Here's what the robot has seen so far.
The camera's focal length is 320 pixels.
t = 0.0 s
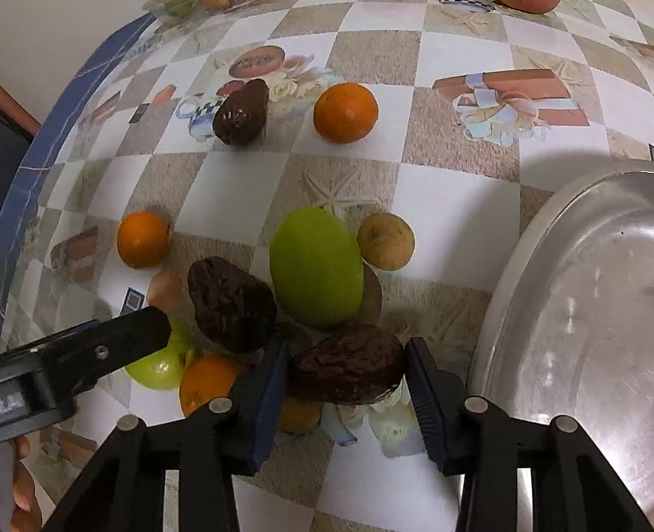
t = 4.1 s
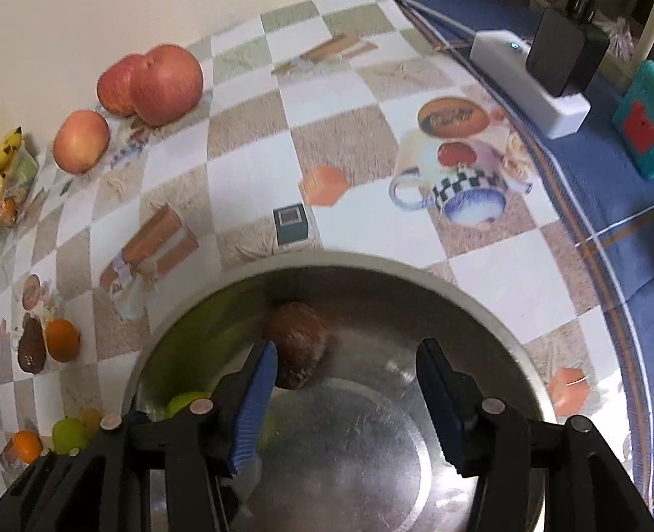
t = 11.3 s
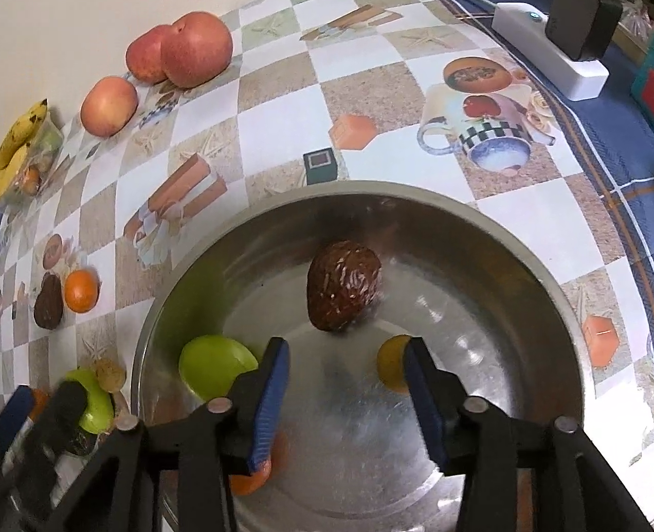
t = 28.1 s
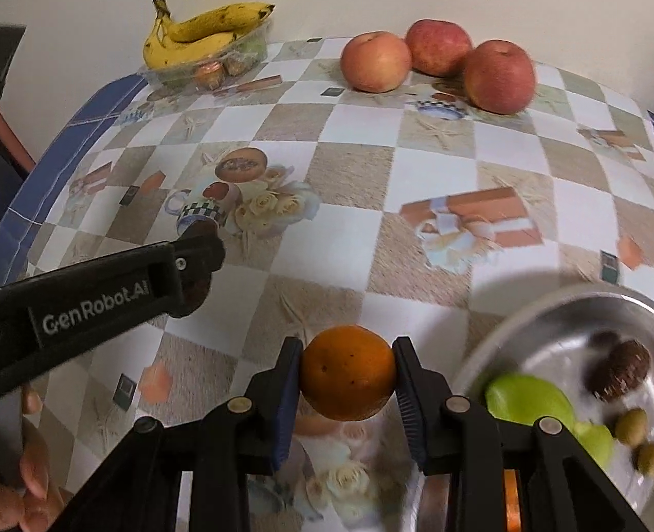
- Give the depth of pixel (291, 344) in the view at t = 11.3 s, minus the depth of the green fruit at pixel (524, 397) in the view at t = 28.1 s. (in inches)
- 1.7 inches
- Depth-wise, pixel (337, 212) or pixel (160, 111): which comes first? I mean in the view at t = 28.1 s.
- pixel (337, 212)
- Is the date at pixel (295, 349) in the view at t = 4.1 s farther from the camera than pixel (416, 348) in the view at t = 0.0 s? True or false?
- true
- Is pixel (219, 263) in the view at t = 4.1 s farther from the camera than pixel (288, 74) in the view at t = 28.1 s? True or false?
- false
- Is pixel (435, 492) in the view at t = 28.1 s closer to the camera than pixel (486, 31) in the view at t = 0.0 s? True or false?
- true
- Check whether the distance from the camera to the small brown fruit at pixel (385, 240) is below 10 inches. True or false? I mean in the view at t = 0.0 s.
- true
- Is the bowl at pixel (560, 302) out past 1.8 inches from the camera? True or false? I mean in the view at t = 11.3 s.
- true
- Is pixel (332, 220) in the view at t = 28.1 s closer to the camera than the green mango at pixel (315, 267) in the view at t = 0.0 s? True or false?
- false
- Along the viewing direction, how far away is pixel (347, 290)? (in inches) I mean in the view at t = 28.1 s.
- 7.8 inches
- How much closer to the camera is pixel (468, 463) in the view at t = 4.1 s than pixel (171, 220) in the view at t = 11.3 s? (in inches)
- 6.0 inches
